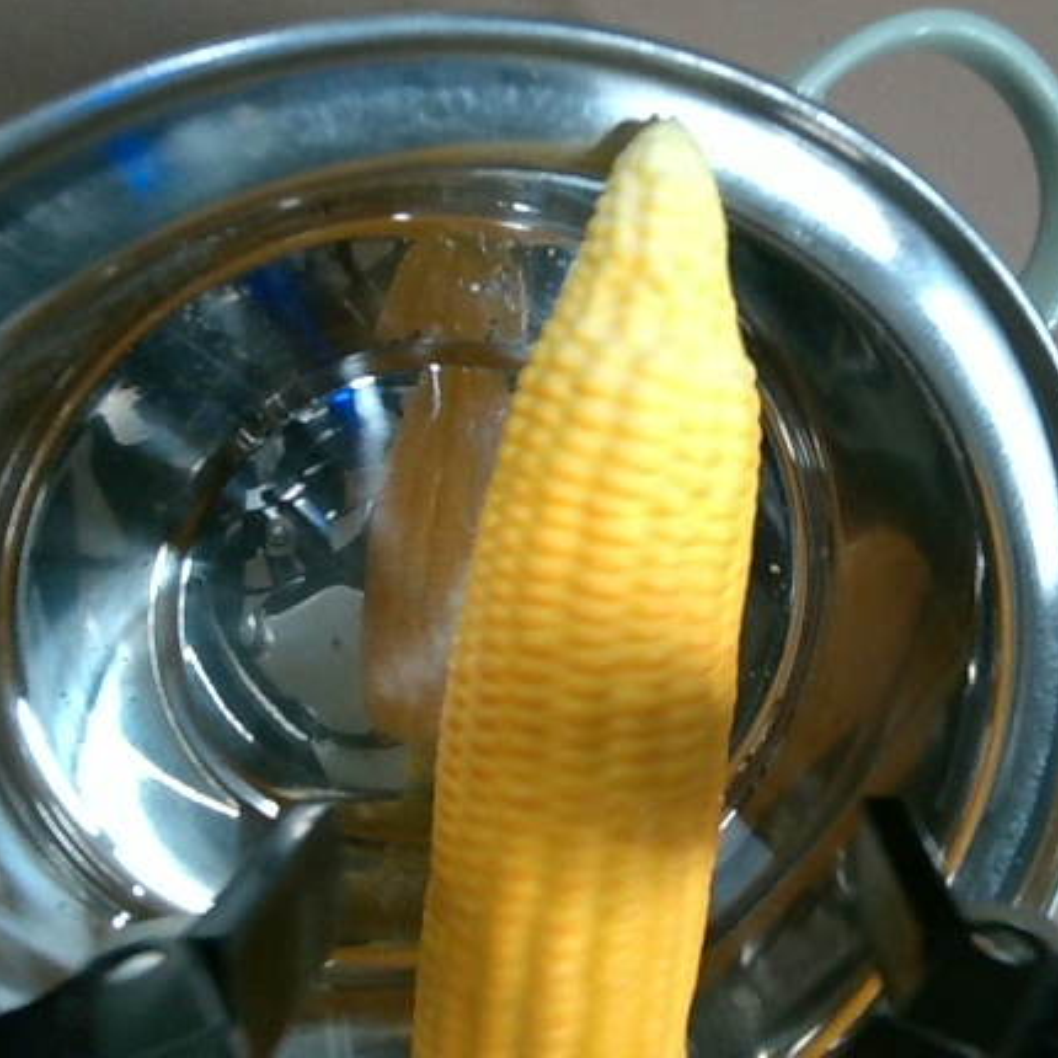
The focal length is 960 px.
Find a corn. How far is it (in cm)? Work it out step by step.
Pixel: (591, 687)
Endpoints: (468, 581), (742, 610)
Size in the image = sqrt((742 - 468)^2 + (610 - 581)^2) = 276 px
True size: about 4.4 cm
Distance from the camera = focal length * true size / size in the image = 960 * 4.4 / 276 = 15.3 cm
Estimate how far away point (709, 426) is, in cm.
14.3
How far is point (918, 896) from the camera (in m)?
0.119
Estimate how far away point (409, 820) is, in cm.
23.8
